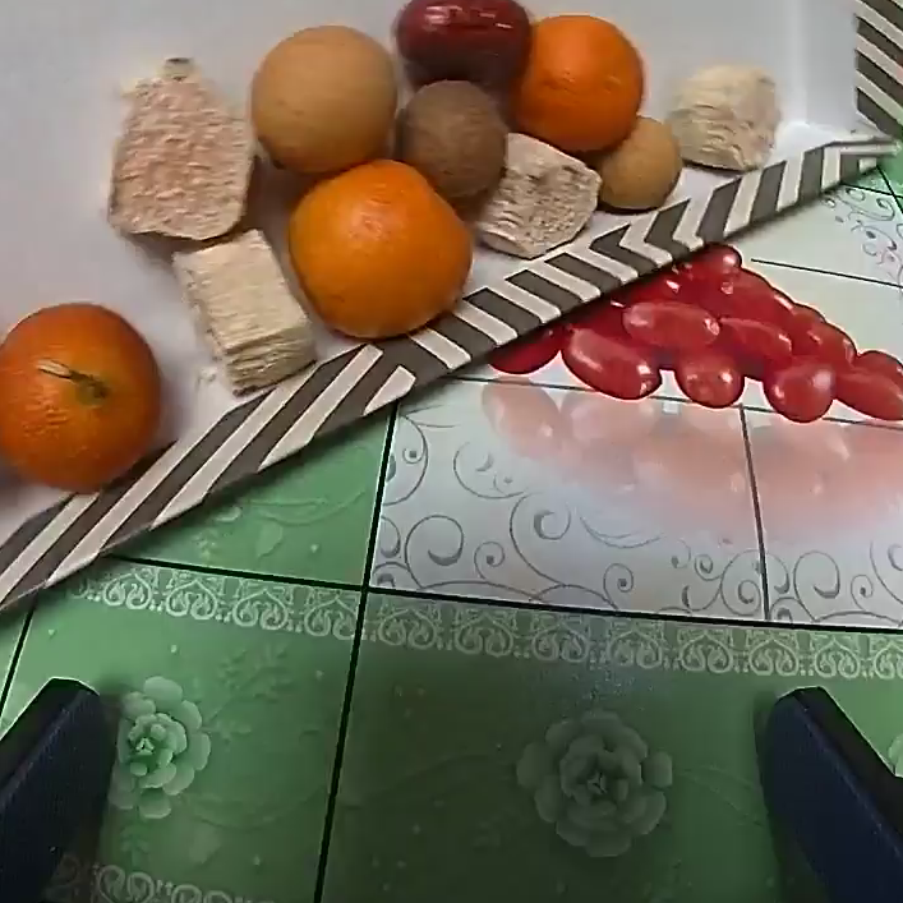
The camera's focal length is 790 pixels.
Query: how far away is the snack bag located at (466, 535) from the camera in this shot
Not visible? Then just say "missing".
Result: missing
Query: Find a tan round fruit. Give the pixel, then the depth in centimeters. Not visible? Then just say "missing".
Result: (323, 97), 11.7 cm
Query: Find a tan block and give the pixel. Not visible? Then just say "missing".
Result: (243, 309)
